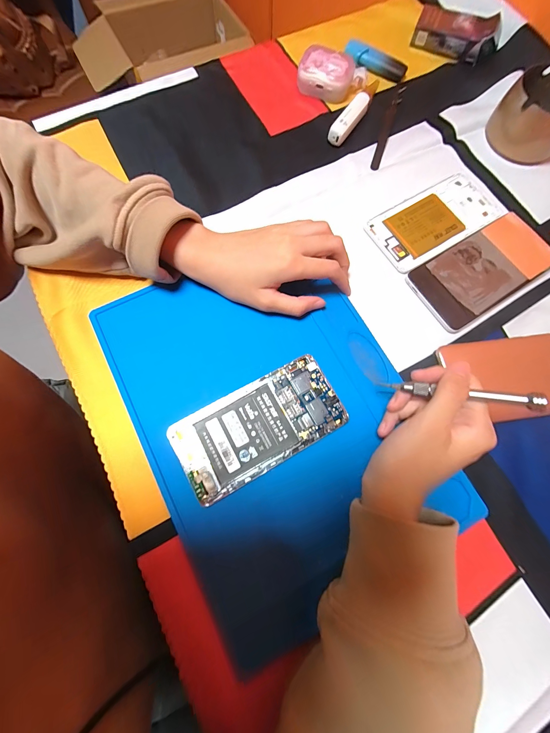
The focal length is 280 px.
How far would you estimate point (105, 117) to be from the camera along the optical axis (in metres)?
0.342

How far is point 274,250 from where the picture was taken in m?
0.239

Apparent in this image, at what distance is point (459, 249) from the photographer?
29.2cm

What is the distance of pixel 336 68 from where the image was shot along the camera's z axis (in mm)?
332

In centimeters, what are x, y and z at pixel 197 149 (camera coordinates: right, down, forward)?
(-9.2, -25.8, 33.4)

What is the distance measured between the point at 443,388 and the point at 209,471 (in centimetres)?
18.6

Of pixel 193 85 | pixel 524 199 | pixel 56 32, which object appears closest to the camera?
pixel 524 199

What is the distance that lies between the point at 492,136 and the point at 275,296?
0.353 meters

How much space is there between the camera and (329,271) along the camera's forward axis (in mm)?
243

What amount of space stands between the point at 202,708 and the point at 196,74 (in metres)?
0.638

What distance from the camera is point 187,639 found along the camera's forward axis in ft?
0.685

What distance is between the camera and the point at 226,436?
0.238m

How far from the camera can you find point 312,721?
0.549 feet

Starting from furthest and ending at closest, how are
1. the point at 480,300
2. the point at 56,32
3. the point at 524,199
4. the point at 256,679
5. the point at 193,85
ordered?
the point at 56,32, the point at 193,85, the point at 524,199, the point at 480,300, the point at 256,679

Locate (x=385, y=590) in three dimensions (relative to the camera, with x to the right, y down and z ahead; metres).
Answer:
(0.067, 0.135, 0.170)

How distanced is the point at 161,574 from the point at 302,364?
0.201 meters

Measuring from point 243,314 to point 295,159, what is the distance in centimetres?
19.9

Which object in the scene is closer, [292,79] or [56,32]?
[292,79]

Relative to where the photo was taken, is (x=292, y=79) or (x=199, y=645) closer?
(x=199, y=645)

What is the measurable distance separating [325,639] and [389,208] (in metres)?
0.382

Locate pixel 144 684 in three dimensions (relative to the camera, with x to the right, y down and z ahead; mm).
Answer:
(-118, 287, 253)

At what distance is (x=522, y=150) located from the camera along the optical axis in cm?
32.9
